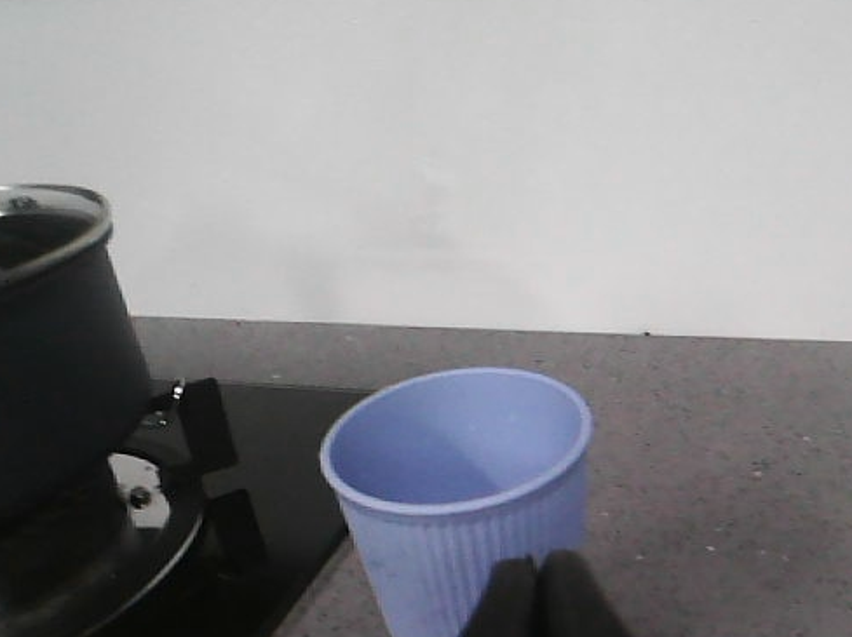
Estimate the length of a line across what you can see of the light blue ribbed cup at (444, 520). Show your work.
Real size ≈ 7.1 cm
Edge pixels: (361, 555), (585, 462)
Size in pixels = √((585 − 361)² + (555 − 462)²) = 243 px
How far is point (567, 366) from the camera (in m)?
0.518
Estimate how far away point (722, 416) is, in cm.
45.5
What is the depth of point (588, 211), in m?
0.528
